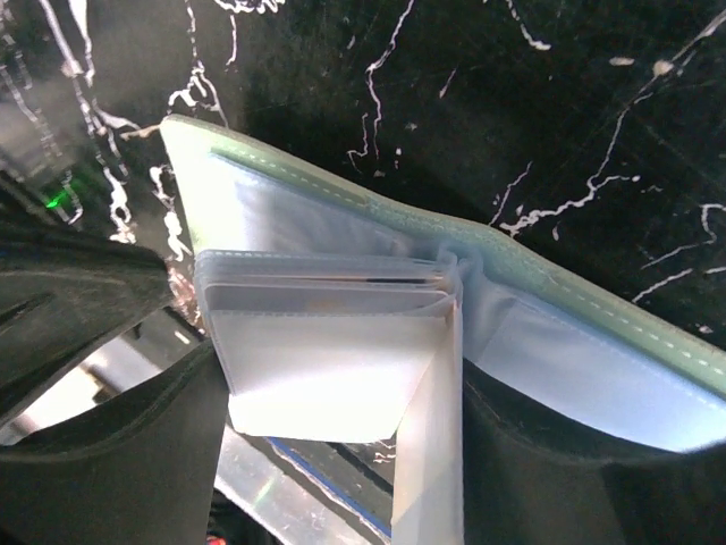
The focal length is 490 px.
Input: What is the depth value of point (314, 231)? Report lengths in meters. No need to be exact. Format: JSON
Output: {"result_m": 0.13}
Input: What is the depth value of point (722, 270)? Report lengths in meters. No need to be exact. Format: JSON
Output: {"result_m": 0.09}
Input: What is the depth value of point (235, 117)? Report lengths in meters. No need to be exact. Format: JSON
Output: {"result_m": 0.13}
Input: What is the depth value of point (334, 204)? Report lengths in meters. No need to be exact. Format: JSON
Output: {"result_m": 0.12}
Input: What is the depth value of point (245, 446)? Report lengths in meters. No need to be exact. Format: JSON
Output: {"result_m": 0.42}
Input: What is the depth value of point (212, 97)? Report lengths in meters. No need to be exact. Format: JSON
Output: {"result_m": 0.13}
